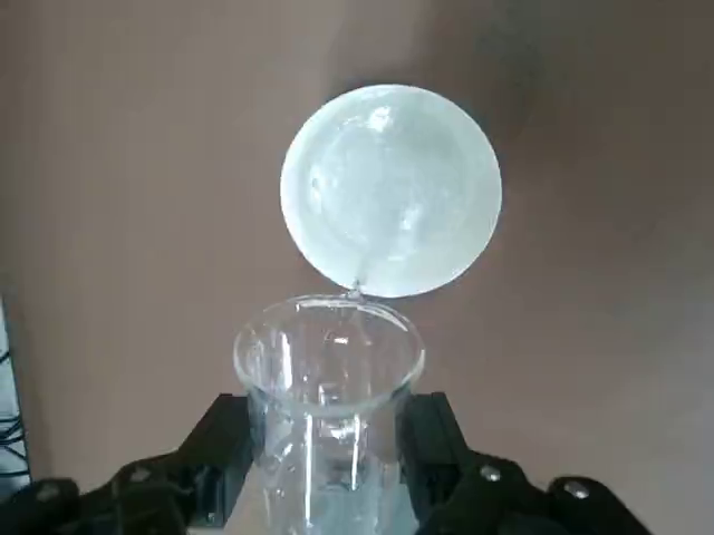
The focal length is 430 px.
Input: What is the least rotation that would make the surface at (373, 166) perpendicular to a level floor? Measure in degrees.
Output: 82
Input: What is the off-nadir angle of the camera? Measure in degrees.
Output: 27
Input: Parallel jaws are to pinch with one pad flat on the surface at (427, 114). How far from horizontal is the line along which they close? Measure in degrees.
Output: 45
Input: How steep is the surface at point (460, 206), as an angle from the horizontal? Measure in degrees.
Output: 37
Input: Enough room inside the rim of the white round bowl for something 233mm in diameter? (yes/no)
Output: no
